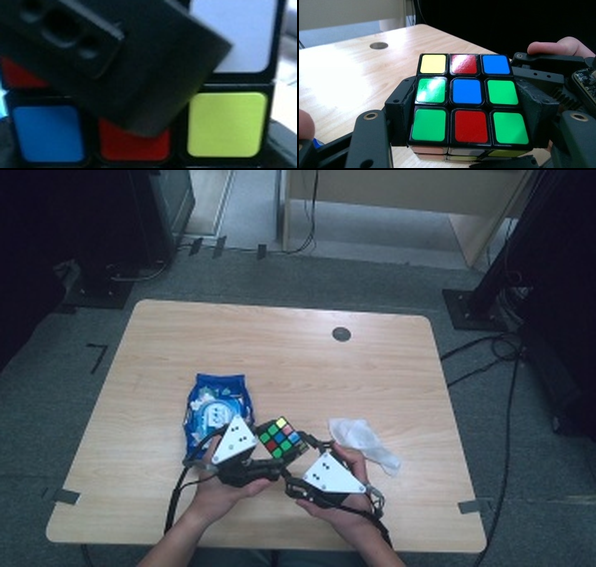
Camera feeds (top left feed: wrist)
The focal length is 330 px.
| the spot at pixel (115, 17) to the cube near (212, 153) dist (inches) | 1.7 |
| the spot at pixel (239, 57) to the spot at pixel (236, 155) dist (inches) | 0.9 |
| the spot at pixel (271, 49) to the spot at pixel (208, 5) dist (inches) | 0.6 |
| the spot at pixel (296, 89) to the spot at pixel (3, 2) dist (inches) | 109.3 |
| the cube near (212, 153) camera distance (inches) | 3.1 |
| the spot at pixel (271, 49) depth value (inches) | 2.8 |
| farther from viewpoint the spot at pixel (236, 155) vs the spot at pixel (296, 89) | spot at pixel (296, 89) |
